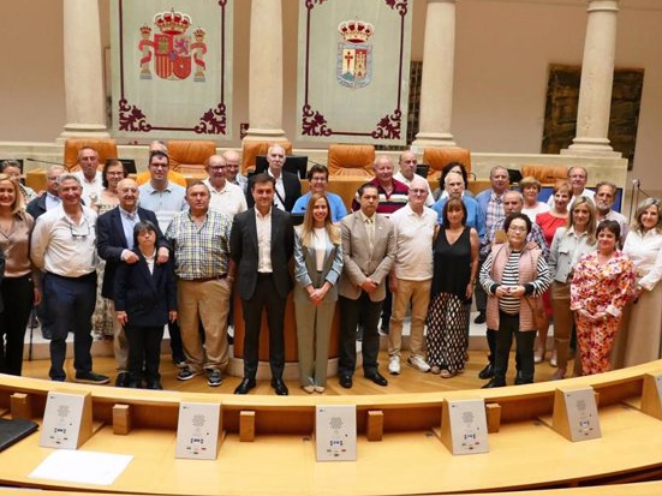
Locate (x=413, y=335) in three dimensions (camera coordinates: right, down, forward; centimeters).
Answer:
(70, 74, 614)

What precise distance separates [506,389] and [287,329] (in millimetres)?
2432

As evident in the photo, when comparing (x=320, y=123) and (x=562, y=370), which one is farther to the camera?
(x=320, y=123)

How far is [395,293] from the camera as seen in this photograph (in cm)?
588

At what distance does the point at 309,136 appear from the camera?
1085cm

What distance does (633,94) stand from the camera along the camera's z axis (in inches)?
690

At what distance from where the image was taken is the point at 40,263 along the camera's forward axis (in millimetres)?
5016

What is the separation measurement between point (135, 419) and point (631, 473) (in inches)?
92.5

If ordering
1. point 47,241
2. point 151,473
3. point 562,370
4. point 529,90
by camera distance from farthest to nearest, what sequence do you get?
point 529,90
point 562,370
point 47,241
point 151,473

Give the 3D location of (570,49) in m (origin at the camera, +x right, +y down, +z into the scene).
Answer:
(5.50, -4.56, 16.98)

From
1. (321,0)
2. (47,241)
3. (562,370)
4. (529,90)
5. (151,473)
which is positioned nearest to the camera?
(151,473)

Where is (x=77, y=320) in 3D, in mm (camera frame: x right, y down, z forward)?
(-1827, 520, 5233)

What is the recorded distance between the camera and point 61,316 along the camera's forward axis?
5.07m

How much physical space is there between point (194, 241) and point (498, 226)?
281cm

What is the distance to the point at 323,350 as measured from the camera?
5.49m

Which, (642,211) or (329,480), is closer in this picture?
(329,480)

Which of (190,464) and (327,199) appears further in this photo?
(327,199)

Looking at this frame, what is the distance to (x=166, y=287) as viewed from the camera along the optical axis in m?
5.16

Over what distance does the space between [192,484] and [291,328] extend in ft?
9.23

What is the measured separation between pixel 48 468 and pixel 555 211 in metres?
4.65

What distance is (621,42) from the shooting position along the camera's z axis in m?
17.2

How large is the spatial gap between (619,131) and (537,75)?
255 centimetres

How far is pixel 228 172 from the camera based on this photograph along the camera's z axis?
641 centimetres
